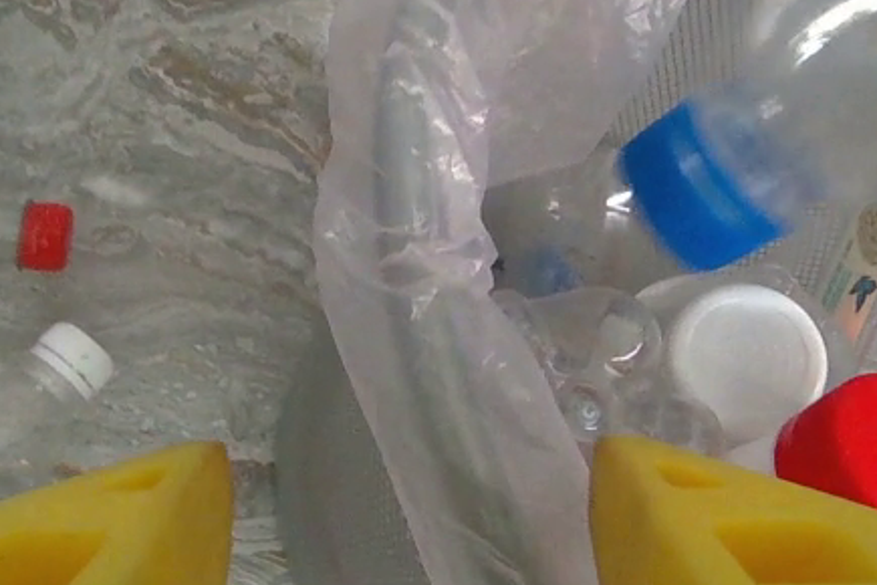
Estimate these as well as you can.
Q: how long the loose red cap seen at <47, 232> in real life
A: ~0.030 meters.
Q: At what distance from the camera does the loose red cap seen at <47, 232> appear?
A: ~0.338 meters.
